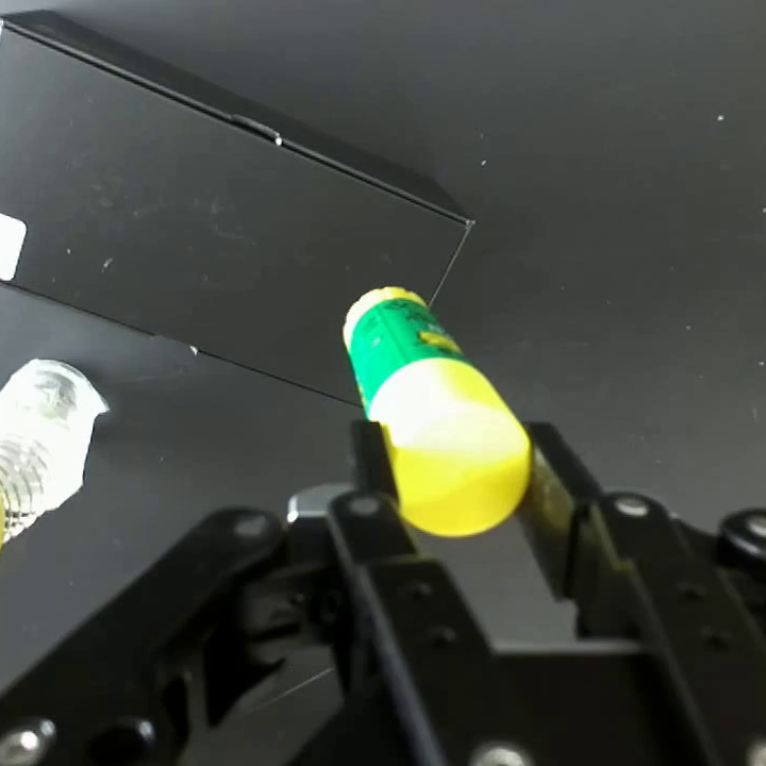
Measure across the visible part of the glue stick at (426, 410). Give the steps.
Real size ~ 2.6 cm
Edge pixels: (383, 426), (493, 387)
Size in pixels = sqrt((493 - 383)**2 + (426 - 387)**2) = 117 px
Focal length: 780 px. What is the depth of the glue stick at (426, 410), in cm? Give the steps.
Depth = focal length * real size / size in pixels = 780 * 2.6 / 117 = 17.3 cm
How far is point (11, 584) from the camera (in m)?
0.49
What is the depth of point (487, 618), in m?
0.54
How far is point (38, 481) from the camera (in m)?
0.36
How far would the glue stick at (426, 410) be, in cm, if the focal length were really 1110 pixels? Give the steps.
Depth = focal length * real size / size in pixels = 1110 * 2.6 / 117 = 24.7 cm
